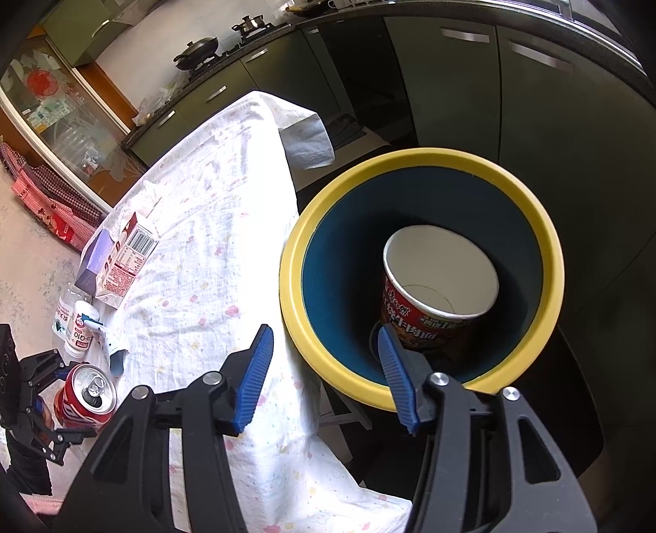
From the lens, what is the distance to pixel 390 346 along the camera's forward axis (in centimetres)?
10.0

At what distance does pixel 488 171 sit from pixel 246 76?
149.1 cm

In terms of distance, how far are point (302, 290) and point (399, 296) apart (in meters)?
0.09

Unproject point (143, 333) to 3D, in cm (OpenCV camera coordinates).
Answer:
(-17.3, 6.1, 18.9)

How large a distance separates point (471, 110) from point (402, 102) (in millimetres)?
368

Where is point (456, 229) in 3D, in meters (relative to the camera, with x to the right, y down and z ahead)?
(0.145, -0.043, 0.248)

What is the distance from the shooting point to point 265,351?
0.11 meters

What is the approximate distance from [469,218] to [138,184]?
560 mm

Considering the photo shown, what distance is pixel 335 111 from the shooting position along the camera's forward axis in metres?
1.43

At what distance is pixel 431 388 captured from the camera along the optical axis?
0.07 metres

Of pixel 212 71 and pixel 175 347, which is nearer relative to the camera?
pixel 175 347

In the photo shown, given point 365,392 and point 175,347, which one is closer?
point 365,392

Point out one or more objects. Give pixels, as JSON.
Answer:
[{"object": "red instant-noodle cup", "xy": [443, 271]}, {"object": "yellow-rimmed bin", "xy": [549, 230]}]

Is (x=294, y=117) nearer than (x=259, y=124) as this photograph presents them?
No

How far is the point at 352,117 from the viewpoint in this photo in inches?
52.64

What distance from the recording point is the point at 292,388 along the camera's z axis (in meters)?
0.16

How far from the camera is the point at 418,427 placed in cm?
6.1

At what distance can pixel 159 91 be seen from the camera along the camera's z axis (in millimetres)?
1119
